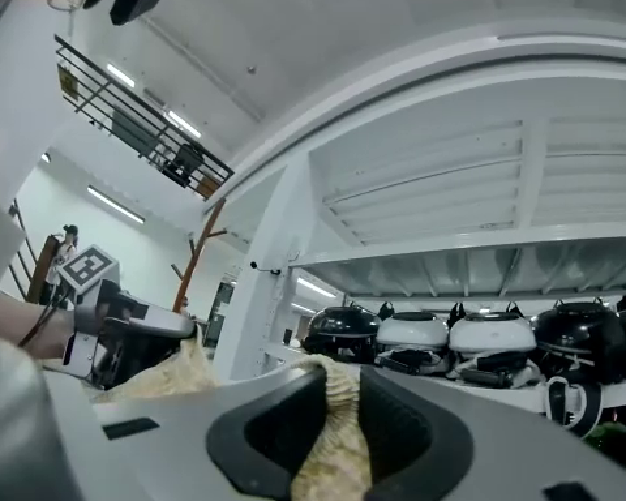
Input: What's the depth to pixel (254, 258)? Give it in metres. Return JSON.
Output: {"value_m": 1.043}
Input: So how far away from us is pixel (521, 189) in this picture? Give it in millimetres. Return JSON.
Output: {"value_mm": 1060}
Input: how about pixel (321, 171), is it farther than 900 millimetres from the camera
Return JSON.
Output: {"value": true}
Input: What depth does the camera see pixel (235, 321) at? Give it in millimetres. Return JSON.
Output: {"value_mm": 894}
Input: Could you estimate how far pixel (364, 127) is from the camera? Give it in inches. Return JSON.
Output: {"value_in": 41.2}
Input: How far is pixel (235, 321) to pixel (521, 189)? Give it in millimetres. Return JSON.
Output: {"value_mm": 2239}
